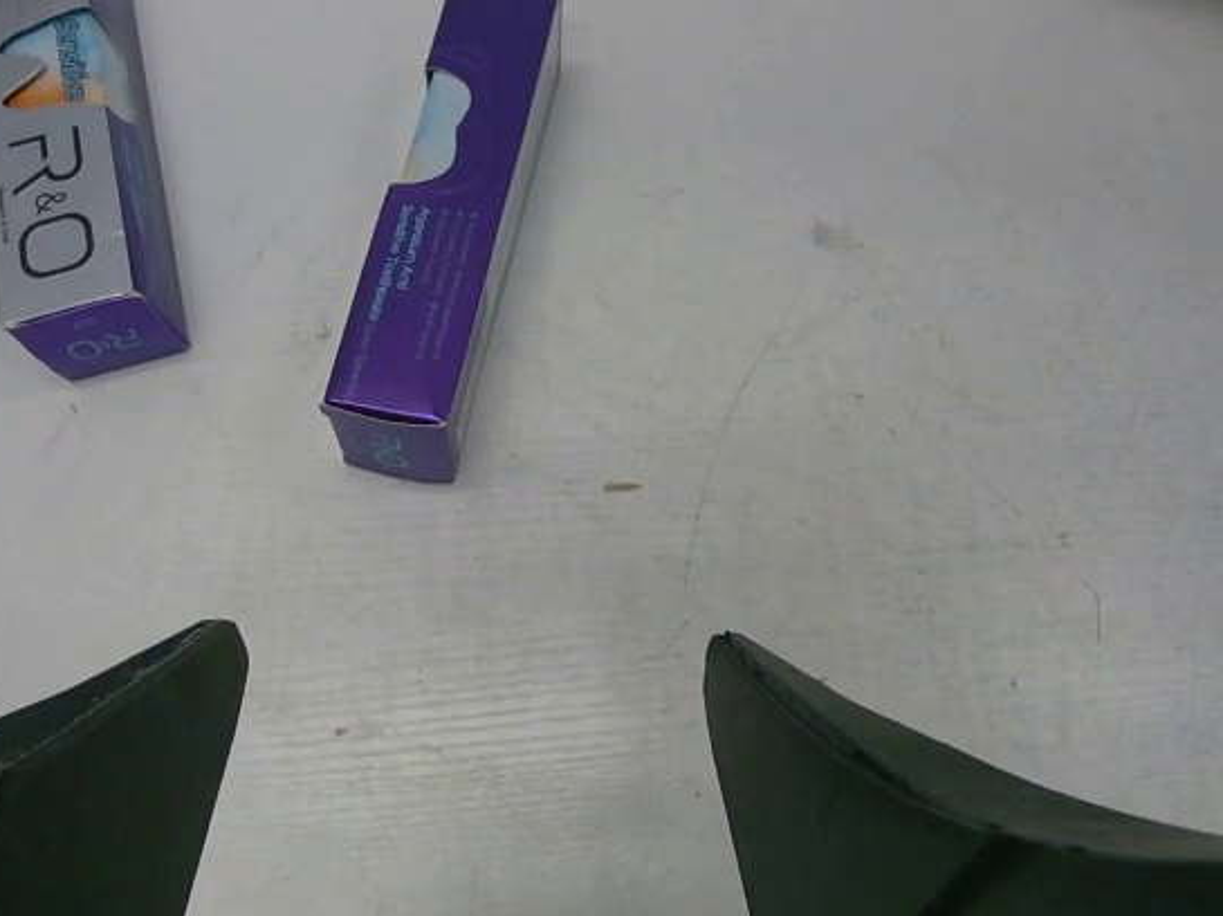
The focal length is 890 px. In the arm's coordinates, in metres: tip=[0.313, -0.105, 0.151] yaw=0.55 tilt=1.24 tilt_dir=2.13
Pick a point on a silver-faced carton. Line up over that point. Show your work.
Silver-faced carton: at (68, 180)
Going straight down, the gripper lands at: (505, 752)
Offset right in the picture ≈ -0.152 m
Offset up in the picture ≈ 0.187 m
Picture right, in the arm's axes = (cos(yaw), sin(yaw)) = (cos(0.55), sin(0.55)) = (0.853, 0.523)
Picture up, in the arm's axes = (-sin(yaw), cos(yaw)) = (-0.523, 0.853)
Move = offset right * picture right + offset up * picture up = -0.152 * (0.853, 0.523) + 0.187 * (-0.523, 0.853) = (-0.227, 0.080) m
New position = tip + move = (0.313, -0.105) + (-0.227, 0.080) = (0.086, -0.025) m
Length of the move = sqrt((-0.227)^2 + 0.080^2) = 0.241 m
Already lined up (within 0.02 m)? 0.241 >= 0.02, so no
